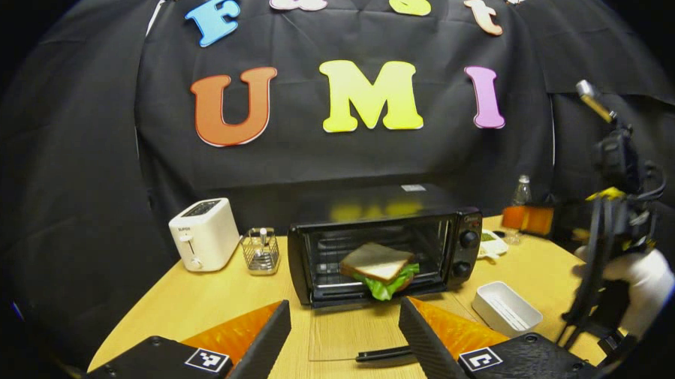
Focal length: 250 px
[request] What is the distance between the black oven located at <381, 203> and the spot at pixel <328, 166>, measured point to point? Reply in plain English.
[reply] Straight-line distance, the black oven located at <381, 203> to the spot at pixel <328, 166>: 0.341 m.
[request] Camera distance of the white toaster located at <203, 233>? Use a full sentence.
[reply] The range from the camera to the white toaster located at <203, 233> is 0.461 m.
[request] Could you estimate how far the black oven located at <381, 203> is from the camera? Use a full sentence.
[reply] The camera depth at the black oven located at <381, 203> is 0.410 m.
[request] Is the empty white tray located at <507, 307> nearer to the camera than the spot at pixel <278, 174>, or the other way round? Use a full sentence.
[reply] Of the spot at pixel <278, 174> and the empty white tray located at <507, 307>, the one in front from the camera's view is the empty white tray located at <507, 307>.
[request] Quick one: depth of the spot at pixel <328, 166>? Use a full sentence.
[reply] Looking through the camera, the spot at pixel <328, 166> is about 0.717 m away.
[request] Compute the depth of the spot at pixel <242, 216> in camera coordinates. Use a full sentence.
[reply] The spot at pixel <242, 216> has a depth from the camera of 0.723 m.
[request] distance the white toaster located at <203, 233> and the empty white tray located at <507, 307>
Use a full sentence.
[reply] The 3D distance between the white toaster located at <203, 233> and the empty white tray located at <507, 307> comes to 0.613 m.
[request] How far is the spot at pixel <305, 156> from me, looking through this camera? Use a full sentence.
[reply] The distance between the lens and the spot at pixel <305, 156> is 0.708 m.
